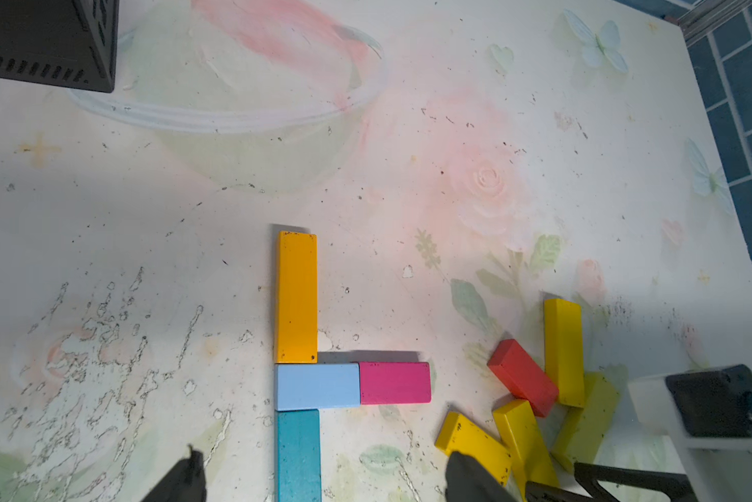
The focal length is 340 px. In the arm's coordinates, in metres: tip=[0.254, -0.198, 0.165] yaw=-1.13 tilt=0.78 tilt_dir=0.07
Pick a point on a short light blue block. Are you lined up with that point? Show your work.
Short light blue block: at (317, 386)
Spot straight below the gripper: (253, 393)
Offset right in the picture ≈ 0.041 m
Offset up in the picture ≈ 0.004 m
Picture right, in the arm's axes = (cos(yaw), sin(yaw)) = (cos(-1.13), sin(-1.13)) = (0.427, -0.904)
Picture up, in the arm's axes = (-sin(yaw), cos(yaw)) = (0.904, 0.427)
Move = offset right × picture right + offset up × picture up = 0.041 × (0.427, -0.904) + 0.004 × (0.904, 0.427) = (0.021, -0.035) m
New position = tip + move = (0.254, -0.198) + (0.021, -0.035) = (0.275, -0.233) m
Distance to move = √(0.021² + (-0.035)²) = 0.041 m
Lined up (within 0.02 m)? 0.041 ≥ 0.02, so no
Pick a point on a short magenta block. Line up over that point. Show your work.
Short magenta block: at (394, 382)
Spot straight below the gripper: (253, 393)
Offset right in the picture ≈ 0.101 m
Offset up in the picture ≈ 0.005 m
Picture right, in the arm's axes = (cos(yaw), sin(yaw)) = (cos(-1.13), sin(-1.13)) = (0.427, -0.904)
Picture up, in the arm's axes = (-sin(yaw), cos(yaw)) = (0.904, 0.427)
Move = offset right × picture right + offset up × picture up = 0.101 × (0.427, -0.904) + 0.005 × (0.904, 0.427) = (0.048, -0.089) m
New position = tip + move = (0.254, -0.198) + (0.048, -0.089) = (0.302, -0.287) m
Distance to move = √(0.048² + (-0.089)²) = 0.101 m
Already lined up (within 0.02 m)? 0.101 ≥ 0.02, so no
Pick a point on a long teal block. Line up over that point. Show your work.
Long teal block: at (300, 475)
Spot straight below the gripper: (253, 393)
Offset right in the picture ≈ 0.030 m
Offset up in the picture ≈ -0.047 m
Picture right, in the arm's axes = (cos(yaw), sin(yaw)) = (cos(-1.13), sin(-1.13)) = (0.427, -0.904)
Picture up, in the arm's axes = (-sin(yaw), cos(yaw)) = (0.904, 0.427)
Move = offset right × picture right + offset up × picture up = 0.030 × (0.427, -0.904) + (-0.047) × (0.904, 0.427) = (-0.030, -0.047) m
New position = tip + move = (0.254, -0.198) + (-0.030, -0.047) = (0.224, -0.245) m
Distance to move = √((-0.030)² + (-0.047)²) = 0.056 m
Already lined up (within 0.02 m)? 0.056 ≥ 0.02, so no
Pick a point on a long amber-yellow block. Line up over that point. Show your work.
Long amber-yellow block: at (295, 295)
Spot straight below the gripper: (253, 393)
Offset right in the picture ≈ 0.024 m
Offset up in the picture ≈ 0.062 m
Picture right, in the arm's axes = (cos(yaw), sin(yaw)) = (cos(-1.13), sin(-1.13)) = (0.427, -0.904)
Picture up, in the arm's axes = (-sin(yaw), cos(yaw)) = (0.904, 0.427)
Move = offset right × picture right + offset up × picture up = 0.024 × (0.427, -0.904) + 0.062 × (0.904, 0.427) = (0.066, 0.005) m
New position = tip + move = (0.254, -0.198) + (0.066, 0.005) = (0.320, -0.193) m
Distance to move = √(0.066² + 0.005²) = 0.066 m
Already lined up (within 0.02 m)? 0.066 ≥ 0.02, so no
